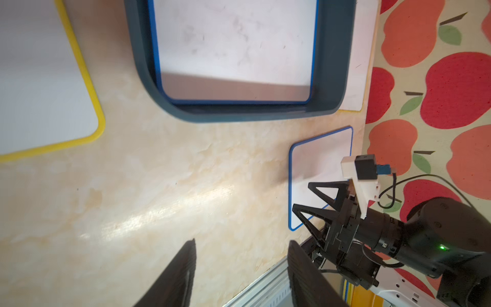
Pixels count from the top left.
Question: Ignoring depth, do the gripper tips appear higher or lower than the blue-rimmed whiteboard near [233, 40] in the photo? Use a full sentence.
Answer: The gripper tips are lower in the photo.

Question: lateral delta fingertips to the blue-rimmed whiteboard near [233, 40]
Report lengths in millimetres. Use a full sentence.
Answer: To line the gripper up with the blue-rimmed whiteboard near [233, 40], it needs to move 13mm to the left.

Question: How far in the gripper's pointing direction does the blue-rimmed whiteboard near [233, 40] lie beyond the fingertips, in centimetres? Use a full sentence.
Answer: Only counting the approach direction, the blue-rimmed whiteboard near [233, 40] is forward of the fingertip plane by 21.2cm.

